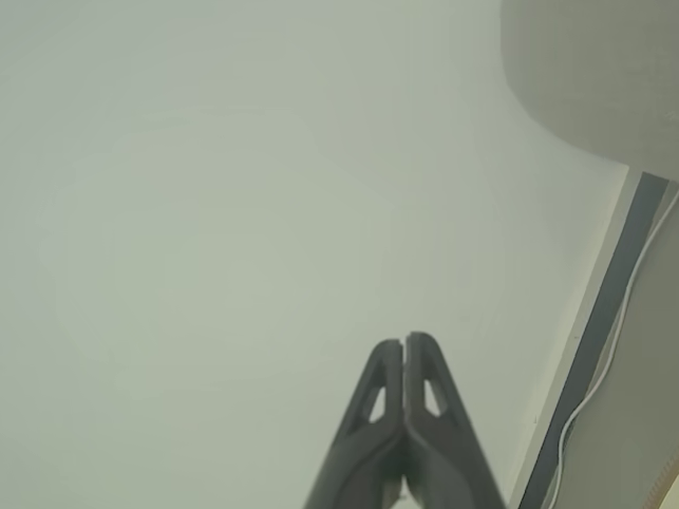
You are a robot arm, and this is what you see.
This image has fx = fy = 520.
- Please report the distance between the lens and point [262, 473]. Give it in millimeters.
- Close to 849 mm.
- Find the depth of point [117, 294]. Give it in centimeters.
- About 72 cm from the camera.
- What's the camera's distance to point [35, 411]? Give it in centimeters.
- Somewhere near 77 cm.
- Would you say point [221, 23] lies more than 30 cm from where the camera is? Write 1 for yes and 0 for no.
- 1
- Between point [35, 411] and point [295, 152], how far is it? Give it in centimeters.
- 53 cm or so.
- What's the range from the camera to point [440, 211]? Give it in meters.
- 0.73 m from the camera.
